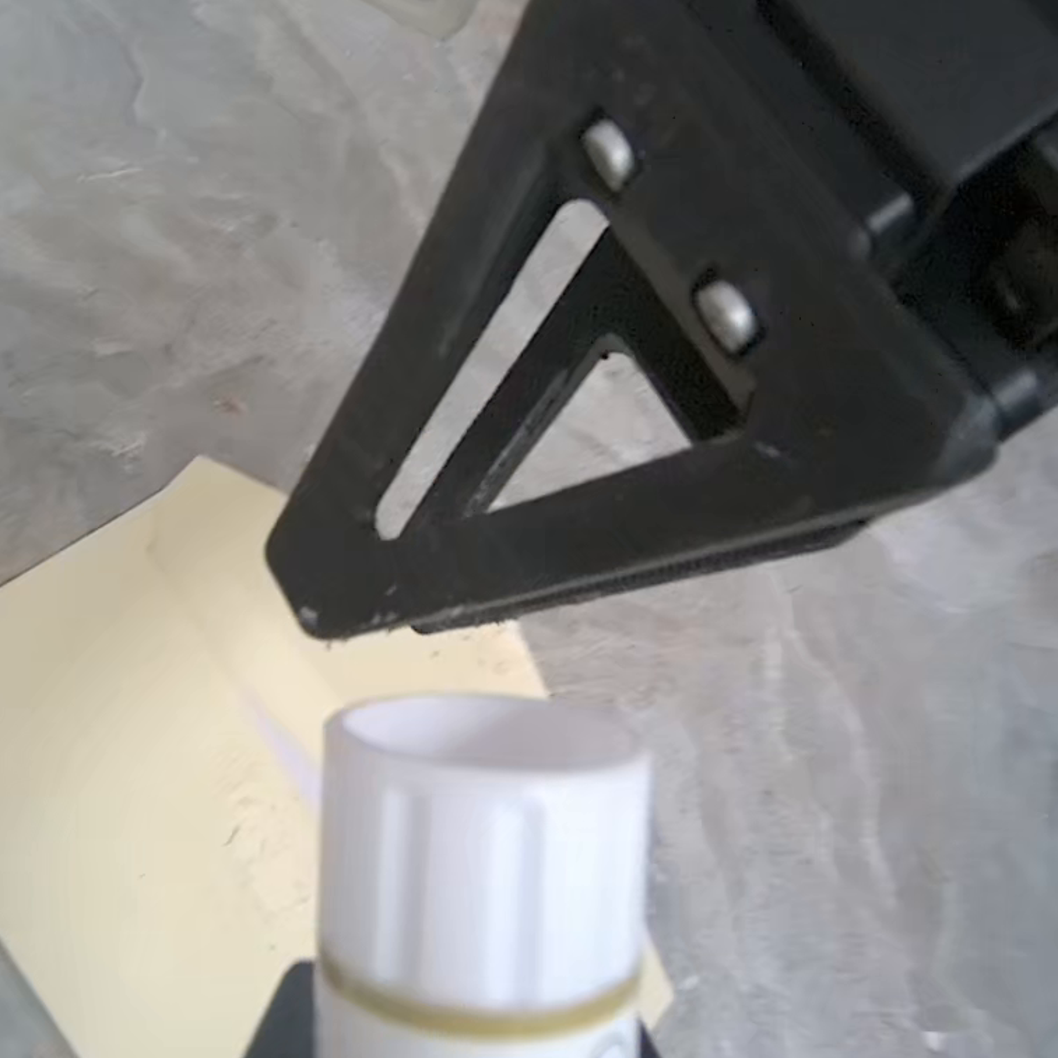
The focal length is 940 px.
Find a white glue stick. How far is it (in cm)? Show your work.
Pixel: (482, 797)
Opposite edges: (316, 978), (636, 987)
Span in pixels = sqrt((636 - 316)^2 + (987 - 978)^2) = 320 px
Actual span: about 2.3 cm
Distance = focal length * actual span / span in pixels = 940 * 2.3 / 320 = 6.8 cm
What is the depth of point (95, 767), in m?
0.27
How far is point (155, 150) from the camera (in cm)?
42.1
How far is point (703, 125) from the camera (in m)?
0.10
